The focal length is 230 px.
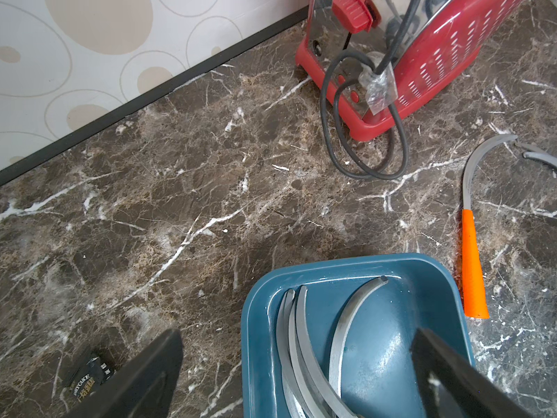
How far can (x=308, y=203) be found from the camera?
0.344 metres

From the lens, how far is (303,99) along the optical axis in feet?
1.234

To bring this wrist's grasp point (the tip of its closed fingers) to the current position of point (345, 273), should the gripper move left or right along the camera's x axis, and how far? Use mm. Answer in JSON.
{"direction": "right", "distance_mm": 84}

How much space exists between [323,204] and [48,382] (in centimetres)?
40.0

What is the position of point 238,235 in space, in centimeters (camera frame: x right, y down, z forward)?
(-5.5, 3.6, 33.7)

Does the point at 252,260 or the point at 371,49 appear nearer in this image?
the point at 371,49

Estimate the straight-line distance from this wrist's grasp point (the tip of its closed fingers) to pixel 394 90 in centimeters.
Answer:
22.6

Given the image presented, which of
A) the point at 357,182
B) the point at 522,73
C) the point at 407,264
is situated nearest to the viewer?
the point at 407,264

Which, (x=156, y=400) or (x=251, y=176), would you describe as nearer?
(x=156, y=400)

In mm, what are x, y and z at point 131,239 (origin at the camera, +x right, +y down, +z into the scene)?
(-199, 38, 337)

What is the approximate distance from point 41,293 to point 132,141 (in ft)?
0.713

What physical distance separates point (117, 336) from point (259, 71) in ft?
1.333

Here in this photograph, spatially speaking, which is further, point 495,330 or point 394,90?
point 495,330

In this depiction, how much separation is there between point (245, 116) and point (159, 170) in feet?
0.482

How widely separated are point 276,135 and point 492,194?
354 mm

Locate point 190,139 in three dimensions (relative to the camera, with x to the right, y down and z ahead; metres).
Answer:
(-0.130, -0.098, 0.364)

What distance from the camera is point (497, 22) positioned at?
0.256 metres

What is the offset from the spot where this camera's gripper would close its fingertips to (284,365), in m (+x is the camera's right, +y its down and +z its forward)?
(0.000, 0.132, 0.197)

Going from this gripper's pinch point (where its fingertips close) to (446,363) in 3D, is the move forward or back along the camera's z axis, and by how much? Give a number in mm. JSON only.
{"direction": "back", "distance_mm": 25}

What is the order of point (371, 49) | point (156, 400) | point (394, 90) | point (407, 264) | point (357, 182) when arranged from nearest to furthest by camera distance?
1. point (156, 400)
2. point (394, 90)
3. point (371, 49)
4. point (407, 264)
5. point (357, 182)

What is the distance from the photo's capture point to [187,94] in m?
0.378

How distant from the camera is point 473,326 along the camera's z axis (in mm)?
309

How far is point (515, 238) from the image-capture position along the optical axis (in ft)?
1.084

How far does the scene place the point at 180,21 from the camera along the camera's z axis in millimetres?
348

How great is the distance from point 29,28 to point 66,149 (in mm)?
144

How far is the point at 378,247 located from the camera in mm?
331

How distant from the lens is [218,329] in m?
0.314
